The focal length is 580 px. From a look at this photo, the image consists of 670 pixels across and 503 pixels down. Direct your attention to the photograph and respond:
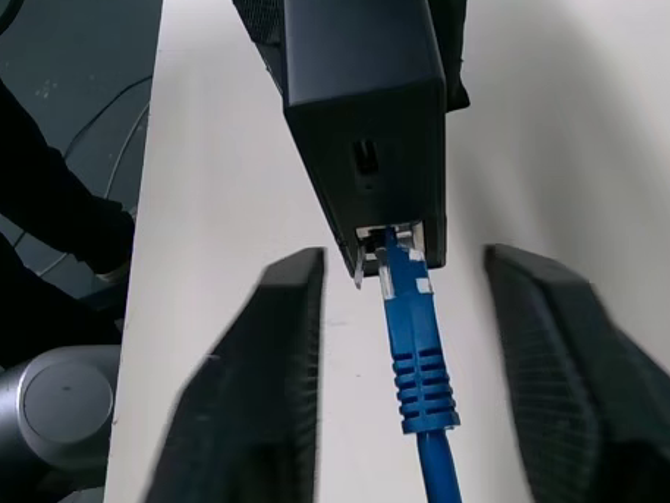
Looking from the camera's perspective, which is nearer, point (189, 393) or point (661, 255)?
point (189, 393)

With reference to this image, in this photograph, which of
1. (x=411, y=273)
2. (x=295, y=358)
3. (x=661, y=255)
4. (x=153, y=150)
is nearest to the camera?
(x=295, y=358)

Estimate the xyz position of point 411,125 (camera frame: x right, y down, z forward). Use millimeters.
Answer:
(10, -17, 78)

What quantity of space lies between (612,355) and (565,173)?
6.49 inches

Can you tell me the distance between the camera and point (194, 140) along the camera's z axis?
295mm

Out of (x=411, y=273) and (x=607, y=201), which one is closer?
(x=411, y=273)

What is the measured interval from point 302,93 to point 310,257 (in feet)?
0.094

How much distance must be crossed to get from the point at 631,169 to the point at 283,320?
7.18 inches

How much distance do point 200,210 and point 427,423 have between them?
0.198m

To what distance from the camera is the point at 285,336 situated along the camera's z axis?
2.79 inches

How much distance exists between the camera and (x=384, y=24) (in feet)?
0.244

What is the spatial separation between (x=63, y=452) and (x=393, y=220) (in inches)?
14.00

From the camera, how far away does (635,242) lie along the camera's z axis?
19.7 centimetres

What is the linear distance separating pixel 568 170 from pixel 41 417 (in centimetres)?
34.7

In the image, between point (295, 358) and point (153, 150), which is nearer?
point (295, 358)

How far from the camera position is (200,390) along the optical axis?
69 millimetres

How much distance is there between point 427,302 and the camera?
101mm

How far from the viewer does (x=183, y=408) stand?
0.223 ft

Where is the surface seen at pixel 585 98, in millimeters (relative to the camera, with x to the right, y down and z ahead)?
(101, -62, 228)

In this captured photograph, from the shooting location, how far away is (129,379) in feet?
0.794

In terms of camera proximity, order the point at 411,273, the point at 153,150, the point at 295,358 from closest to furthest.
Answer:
the point at 295,358, the point at 411,273, the point at 153,150

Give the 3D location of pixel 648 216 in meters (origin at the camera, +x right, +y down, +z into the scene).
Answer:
(0.110, -0.012, 0.199)

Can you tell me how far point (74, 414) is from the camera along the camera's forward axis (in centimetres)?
38.5
